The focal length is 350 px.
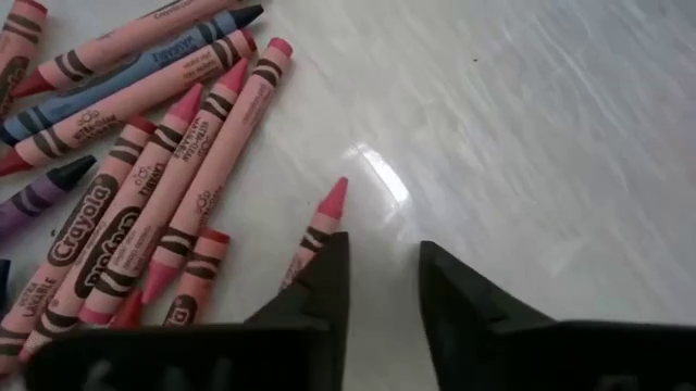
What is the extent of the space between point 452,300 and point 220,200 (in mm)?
74

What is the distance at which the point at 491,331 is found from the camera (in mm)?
63

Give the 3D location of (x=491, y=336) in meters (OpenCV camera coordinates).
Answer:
(0.025, 0.025, 0.063)

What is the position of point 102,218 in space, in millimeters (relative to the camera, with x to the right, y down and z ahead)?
(-75, 6, 105)

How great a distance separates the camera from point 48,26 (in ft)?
0.38

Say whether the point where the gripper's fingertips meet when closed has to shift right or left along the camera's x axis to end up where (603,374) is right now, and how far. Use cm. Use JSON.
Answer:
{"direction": "right", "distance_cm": 1.8}

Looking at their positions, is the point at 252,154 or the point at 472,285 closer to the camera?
the point at 472,285

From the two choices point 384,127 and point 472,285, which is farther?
point 384,127

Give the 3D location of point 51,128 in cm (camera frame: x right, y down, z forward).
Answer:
(-9.2, -2.1, 10.7)

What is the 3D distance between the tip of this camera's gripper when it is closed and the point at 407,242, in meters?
0.008

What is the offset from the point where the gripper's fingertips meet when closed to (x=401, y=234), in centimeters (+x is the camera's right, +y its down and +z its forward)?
(0.5, -0.7, 0.1)

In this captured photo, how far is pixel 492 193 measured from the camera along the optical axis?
0.368ft

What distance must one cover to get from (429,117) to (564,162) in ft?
0.15

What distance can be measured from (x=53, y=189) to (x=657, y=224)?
188mm

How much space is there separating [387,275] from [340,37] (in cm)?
8.0

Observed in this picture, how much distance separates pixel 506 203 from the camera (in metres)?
0.11

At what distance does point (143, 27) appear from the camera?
0.366ft

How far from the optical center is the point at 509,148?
114 millimetres

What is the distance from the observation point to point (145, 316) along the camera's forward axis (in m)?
0.11

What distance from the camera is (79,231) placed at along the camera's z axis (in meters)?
0.10

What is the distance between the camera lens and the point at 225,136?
10.8 centimetres

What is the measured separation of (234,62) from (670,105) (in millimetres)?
144

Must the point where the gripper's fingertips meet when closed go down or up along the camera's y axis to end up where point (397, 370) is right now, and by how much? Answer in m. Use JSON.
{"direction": "down", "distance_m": 0.033}

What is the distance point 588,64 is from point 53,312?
0.600 feet
